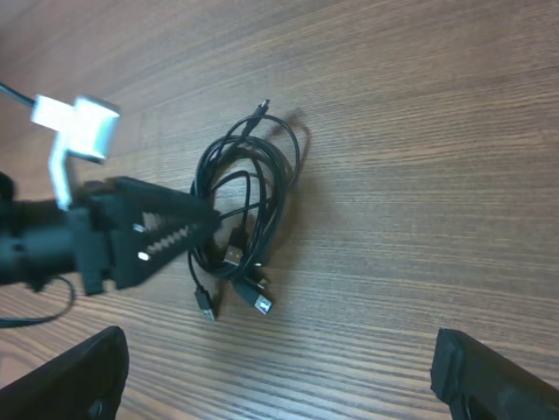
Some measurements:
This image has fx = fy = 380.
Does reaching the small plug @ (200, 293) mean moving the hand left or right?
For the small plug @ (200, 293), it's left.

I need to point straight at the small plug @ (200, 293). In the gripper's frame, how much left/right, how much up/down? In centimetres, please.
Move the gripper 8.0 centimetres left and 14.4 centimetres down.

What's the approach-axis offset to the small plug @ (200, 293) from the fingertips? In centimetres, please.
Around 21.2 centimetres forward.

